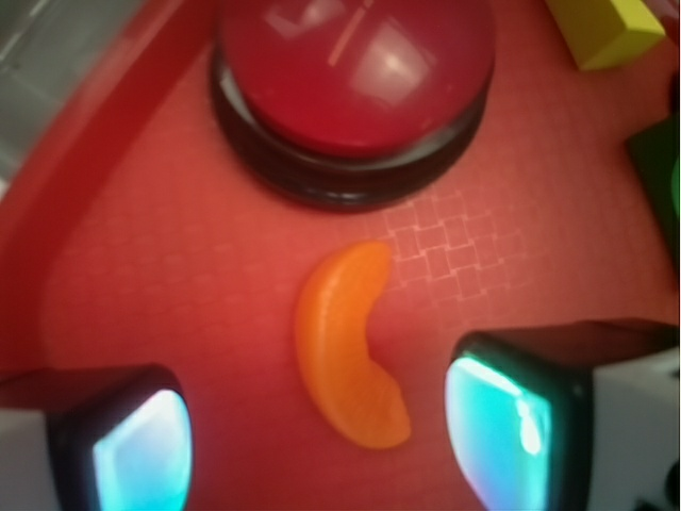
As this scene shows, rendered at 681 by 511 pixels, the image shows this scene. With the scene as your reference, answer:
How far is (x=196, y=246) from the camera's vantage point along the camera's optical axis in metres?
0.11

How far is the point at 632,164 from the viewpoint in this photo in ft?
0.39

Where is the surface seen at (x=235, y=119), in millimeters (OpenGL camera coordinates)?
(-26, 41, -101)

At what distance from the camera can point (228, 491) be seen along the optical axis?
0.10 m

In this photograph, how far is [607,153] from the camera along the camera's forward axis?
0.391 ft

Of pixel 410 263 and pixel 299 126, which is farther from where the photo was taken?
pixel 410 263

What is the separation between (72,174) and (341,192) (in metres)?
0.08

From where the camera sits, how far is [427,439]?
10.7 centimetres

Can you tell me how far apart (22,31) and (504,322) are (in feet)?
0.69

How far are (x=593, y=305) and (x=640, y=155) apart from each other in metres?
0.06

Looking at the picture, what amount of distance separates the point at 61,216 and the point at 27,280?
0.074ft

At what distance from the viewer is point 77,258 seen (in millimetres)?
109

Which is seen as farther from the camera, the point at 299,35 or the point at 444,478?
the point at 444,478

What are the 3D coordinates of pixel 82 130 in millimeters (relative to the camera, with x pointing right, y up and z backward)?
(-73, 39, -101)

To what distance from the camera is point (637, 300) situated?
0.11 m

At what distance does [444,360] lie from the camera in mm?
110

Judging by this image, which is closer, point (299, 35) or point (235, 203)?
point (299, 35)

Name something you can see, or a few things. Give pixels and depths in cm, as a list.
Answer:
- red tray (128, 267): 11.0 cm
- red button (356, 92): 8.6 cm
- orange slice (348, 347): 9.7 cm
